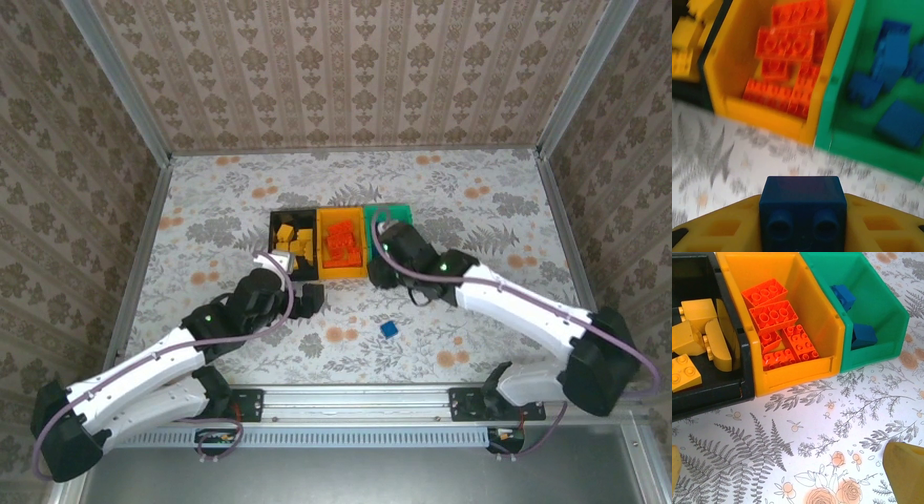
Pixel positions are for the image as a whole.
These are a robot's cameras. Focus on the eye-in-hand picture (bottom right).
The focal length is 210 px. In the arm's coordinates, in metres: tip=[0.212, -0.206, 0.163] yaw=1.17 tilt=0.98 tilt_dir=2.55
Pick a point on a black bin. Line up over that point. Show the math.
Black bin: at (692, 401)
Spot straight below the gripper: (743, 474)
Gap right in the picture: about -0.060 m
Gap up in the picture: about 0.062 m
Picture right, in the arm's axes = (cos(yaw), sin(yaw)) = (cos(1.17), sin(1.17)) = (0.390, 0.921)
Picture up, in the arm's axes = (-sin(yaw), cos(yaw)) = (-0.921, 0.390)
Move = gap right * picture right + gap up * picture up = -0.060 * (0.390, 0.921) + 0.062 * (-0.921, 0.390) = (-0.081, -0.031) m
New position = tip + move = (0.212, -0.206) + (-0.081, -0.031) = (0.131, -0.237) m
Distance to move = sqrt((-0.081)^2 + (-0.031)^2) = 0.087 m
Lined up before the move (within 0.02 m)? 0.087 >= 0.02, so no
